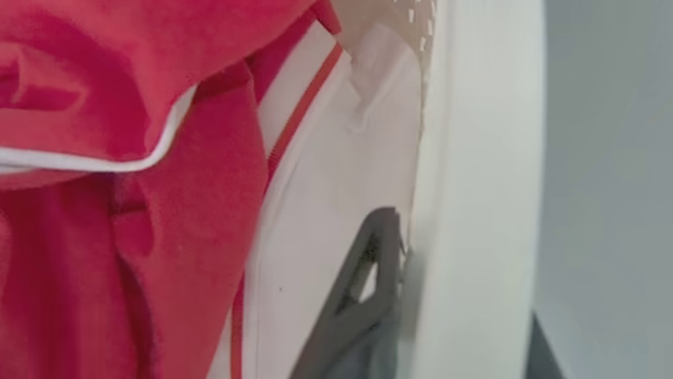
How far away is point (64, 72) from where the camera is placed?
0.444 ft

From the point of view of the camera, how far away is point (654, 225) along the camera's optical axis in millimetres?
267

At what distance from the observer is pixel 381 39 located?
0.603 feet

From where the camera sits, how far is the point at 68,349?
6.15 inches

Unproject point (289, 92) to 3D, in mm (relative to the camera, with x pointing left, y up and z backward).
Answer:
(13, 28, -174)

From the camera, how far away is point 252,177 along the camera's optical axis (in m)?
0.166

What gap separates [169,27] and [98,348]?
80 millimetres

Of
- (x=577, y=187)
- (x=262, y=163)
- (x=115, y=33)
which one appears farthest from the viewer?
(x=577, y=187)

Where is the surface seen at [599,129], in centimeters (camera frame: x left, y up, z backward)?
(-12.3, 2.7, -26.5)

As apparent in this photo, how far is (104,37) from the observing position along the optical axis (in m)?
0.132

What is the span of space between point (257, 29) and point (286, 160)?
43mm

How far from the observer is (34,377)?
15.0cm

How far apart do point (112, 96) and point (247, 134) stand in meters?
0.038

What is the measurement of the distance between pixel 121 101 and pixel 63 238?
37 millimetres

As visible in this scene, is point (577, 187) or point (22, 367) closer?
point (22, 367)

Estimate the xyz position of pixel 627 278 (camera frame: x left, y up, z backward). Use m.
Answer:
(-0.138, -0.043, -0.274)

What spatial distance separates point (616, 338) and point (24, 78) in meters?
0.266

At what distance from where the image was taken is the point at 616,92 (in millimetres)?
260

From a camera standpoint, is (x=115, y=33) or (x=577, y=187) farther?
(x=577, y=187)

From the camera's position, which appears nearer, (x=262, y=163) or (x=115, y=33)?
(x=115, y=33)

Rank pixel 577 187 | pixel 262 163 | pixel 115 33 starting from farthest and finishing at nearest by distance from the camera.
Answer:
pixel 577 187 > pixel 262 163 > pixel 115 33

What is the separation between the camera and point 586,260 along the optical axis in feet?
0.907
